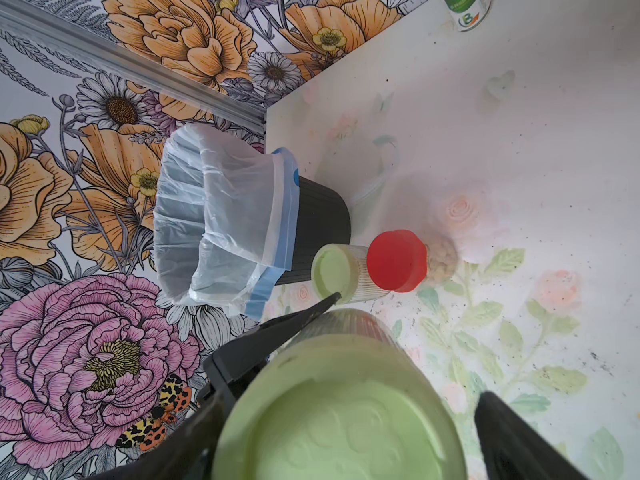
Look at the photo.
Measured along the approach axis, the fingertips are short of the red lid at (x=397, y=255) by 21 centimetres.
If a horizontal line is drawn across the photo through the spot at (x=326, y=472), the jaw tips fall above it.
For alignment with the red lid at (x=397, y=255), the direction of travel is right.
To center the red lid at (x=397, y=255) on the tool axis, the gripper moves 5 centimetres right and 5 centimetres down.
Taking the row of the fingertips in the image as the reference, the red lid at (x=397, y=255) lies above it.
